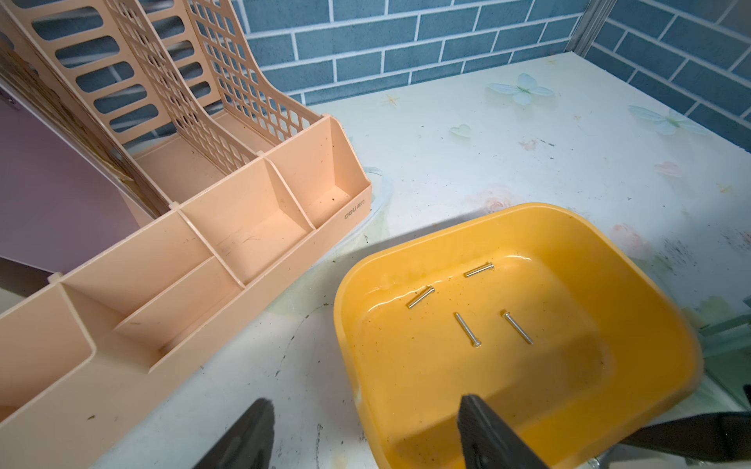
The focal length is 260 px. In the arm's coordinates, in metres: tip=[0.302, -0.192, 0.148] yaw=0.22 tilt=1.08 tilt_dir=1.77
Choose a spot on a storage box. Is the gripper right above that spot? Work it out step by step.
Storage box: at (650, 325)
Spot straight below the gripper: (363, 416)
Offset right in the image ≈ 0.225 m
Offset up in the image ≈ 0.058 m
Image right, in the arm's axes = (cos(yaw), sin(yaw)) = (cos(0.22), sin(0.22)) = (0.976, 0.218)
Image up, in the arm's axes = (-sin(yaw), cos(yaw)) = (-0.218, 0.976)
Move = offset right × image right + offset up × image up = 0.225 × (0.976, 0.218) + 0.058 × (-0.218, 0.976) = (0.207, 0.106) m
Goal = tip + move = (0.302, -0.192) + (0.207, 0.106) = (0.509, -0.086) m
Length of the move = √(0.207² + 0.106²) = 0.233 m
Lined up (within 0.02 m)? 0.233 ≥ 0.02, so no
